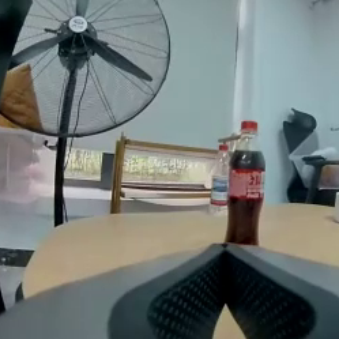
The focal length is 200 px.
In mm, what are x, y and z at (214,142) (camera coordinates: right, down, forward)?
(335, -205, 1519)

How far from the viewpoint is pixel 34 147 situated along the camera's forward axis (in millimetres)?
905

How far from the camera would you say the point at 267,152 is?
4.781 feet

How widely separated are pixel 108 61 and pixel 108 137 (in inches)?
24.43

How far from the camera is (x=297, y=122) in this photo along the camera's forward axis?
149.2 cm

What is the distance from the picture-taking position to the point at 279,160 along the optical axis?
150.6 centimetres

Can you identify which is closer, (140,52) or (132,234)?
(132,234)

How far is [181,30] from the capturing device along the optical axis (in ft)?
4.464

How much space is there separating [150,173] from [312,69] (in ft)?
6.213

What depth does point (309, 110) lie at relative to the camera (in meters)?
1.608

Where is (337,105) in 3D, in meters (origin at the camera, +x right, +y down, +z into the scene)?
(1.632, -0.620, 1.527)

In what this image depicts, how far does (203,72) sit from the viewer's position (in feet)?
4.757

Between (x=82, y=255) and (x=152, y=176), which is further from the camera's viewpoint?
(x=152, y=176)

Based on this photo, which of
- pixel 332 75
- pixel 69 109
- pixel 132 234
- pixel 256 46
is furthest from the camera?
pixel 332 75

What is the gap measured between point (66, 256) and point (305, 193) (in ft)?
5.212

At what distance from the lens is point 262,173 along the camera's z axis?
30.3 cm

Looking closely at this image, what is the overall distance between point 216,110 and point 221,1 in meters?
1.043
